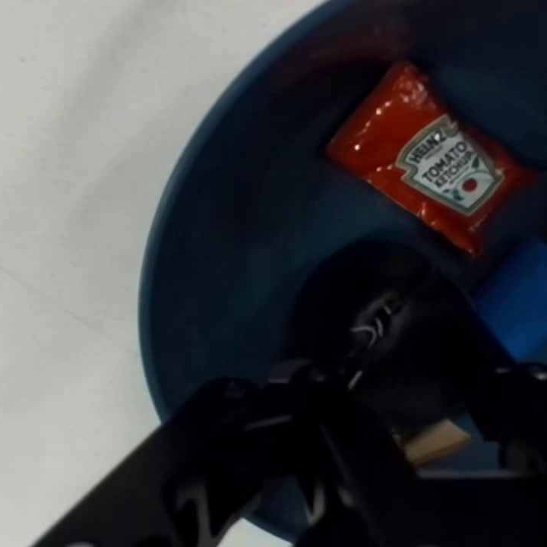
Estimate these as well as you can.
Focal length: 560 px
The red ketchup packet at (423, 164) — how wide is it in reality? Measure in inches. Around 1.2 inches, I'd say.
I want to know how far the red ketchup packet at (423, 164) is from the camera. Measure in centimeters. Looks like 17.6 centimeters.
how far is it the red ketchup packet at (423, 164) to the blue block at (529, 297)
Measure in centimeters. I'd say 6.0 centimeters.
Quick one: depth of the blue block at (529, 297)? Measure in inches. It's roughly 7.5 inches from the lens.
